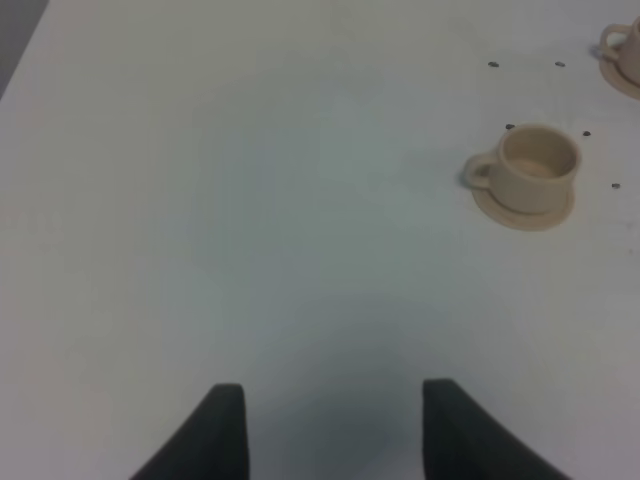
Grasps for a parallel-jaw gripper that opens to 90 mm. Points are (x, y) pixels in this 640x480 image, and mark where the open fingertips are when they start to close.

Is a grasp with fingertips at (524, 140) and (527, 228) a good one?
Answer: Yes

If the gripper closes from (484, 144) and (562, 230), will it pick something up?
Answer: Yes

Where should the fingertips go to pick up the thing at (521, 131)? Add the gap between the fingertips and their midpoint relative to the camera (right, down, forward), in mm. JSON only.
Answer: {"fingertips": [[451, 161], [581, 206]], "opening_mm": 85, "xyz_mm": [122, -39, 394]}

